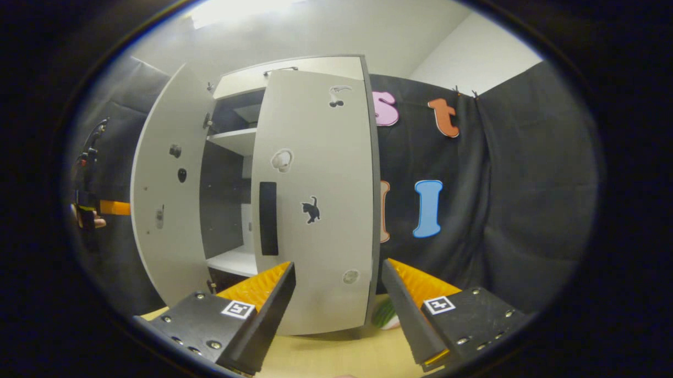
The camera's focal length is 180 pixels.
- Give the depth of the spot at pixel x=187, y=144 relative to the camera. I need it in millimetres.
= 334
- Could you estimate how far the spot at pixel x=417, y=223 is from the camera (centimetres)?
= 77.0
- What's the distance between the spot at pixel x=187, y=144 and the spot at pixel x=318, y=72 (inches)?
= 17.7
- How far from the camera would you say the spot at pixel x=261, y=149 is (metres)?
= 0.322
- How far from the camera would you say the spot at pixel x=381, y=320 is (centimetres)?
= 48.8
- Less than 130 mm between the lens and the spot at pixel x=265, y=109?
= No
